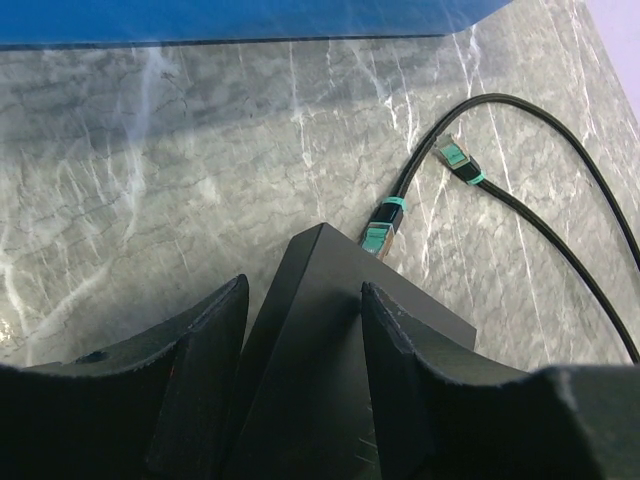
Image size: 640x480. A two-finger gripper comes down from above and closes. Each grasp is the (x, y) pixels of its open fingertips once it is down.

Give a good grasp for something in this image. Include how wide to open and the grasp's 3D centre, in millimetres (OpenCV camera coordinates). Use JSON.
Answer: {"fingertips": [[445, 190], [468, 139]], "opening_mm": 55, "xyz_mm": [92, -52, 256]}

